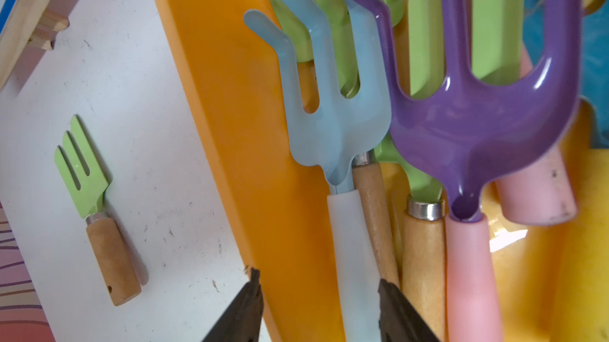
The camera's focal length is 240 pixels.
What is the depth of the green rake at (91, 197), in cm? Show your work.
True size ≈ 18.8 cm
Edge pixels: (65, 132), (133, 297)
Apparent size = √((133 - 65)² + (297 - 132)²) = 178 px
Depth = focal length × true size / apparent size = 240 × 18.8 / 178 = 25.3 cm
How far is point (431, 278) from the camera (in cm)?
11.9
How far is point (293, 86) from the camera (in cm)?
14.3
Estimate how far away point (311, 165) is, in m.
0.133
